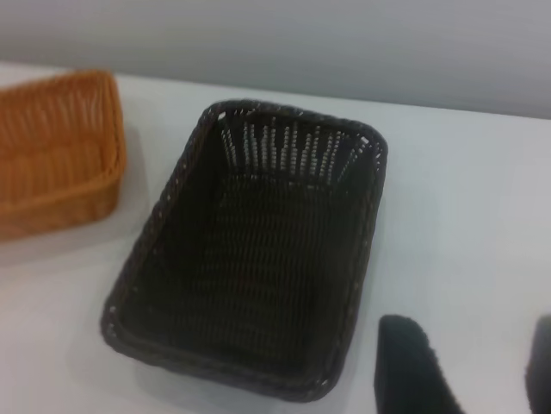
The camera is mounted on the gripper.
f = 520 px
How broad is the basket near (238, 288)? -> 8.0 in
